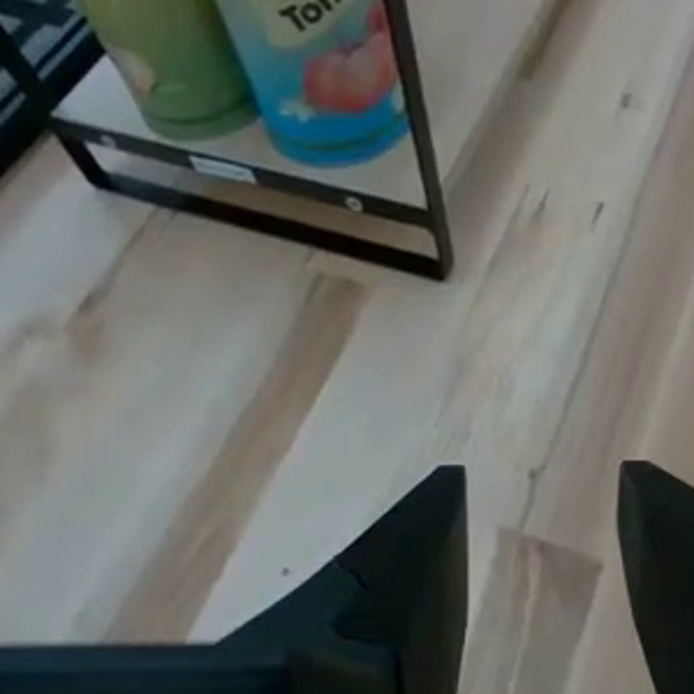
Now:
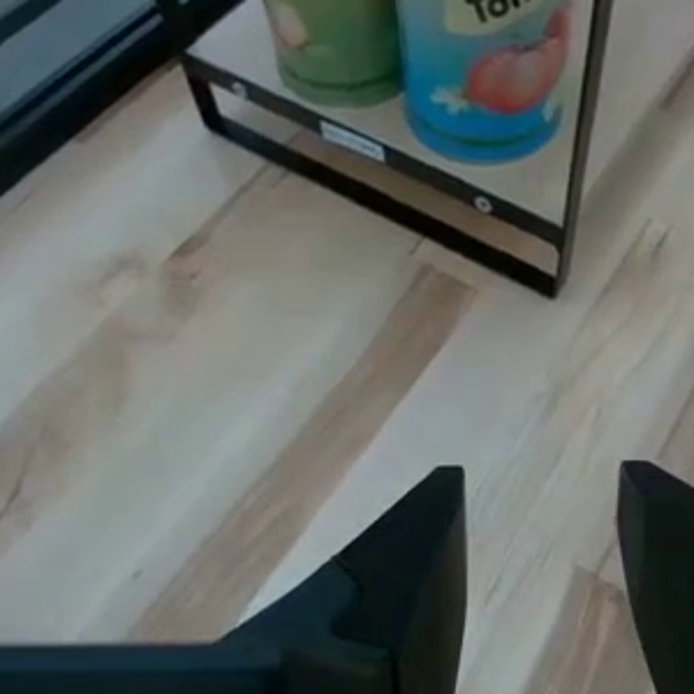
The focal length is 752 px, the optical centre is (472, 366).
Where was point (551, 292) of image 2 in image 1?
[440, 275]
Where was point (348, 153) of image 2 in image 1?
[225, 183]
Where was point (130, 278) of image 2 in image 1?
[38, 342]
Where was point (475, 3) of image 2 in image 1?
[289, 14]
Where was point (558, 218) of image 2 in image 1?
[422, 202]
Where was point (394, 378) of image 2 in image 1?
[303, 385]
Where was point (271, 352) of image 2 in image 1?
[183, 385]
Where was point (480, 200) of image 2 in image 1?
[350, 200]
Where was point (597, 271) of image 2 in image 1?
[482, 247]
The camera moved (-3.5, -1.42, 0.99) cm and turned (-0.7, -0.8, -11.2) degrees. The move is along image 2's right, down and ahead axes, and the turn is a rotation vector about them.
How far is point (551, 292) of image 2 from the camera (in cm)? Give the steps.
In image 1: (440, 275)
Lens distortion: small
Corrected for the turn = (440, 275) rotated by (0.7, 0.8, 11.2) degrees = (470, 262)
Disparity in x = 470 - 551 = -81 px
Pixels from centre = 470 - 472 = -2 px
Depth = (focal length * move right - pixels from centre * move ahead) / disparity = (752 * (-3.5) - (-2) * 0.99) / (-81) = (-2632 - (-1.98)) / (-81) = -2630.02 / (-81) = 32.5 cm
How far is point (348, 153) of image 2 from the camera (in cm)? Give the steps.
In image 1: (225, 183)
Lens distortion: small
Corrected for the turn = (225, 183) rotated by (0.7, 0.8, 11.2) degrees = (277, 131)
Disparity in x = 277 - 348 = -71 px
Pixels from centre = 277 - 472 = -195 px
Depth = (focal length * move right - pixels from centre * move ahead) / disparity = (752 * (-3.5) - (-195) * 0.99) / (-71) = (-2632 - (-193.05)) / (-71) = -2438.95 / (-71) = 34.4 cm
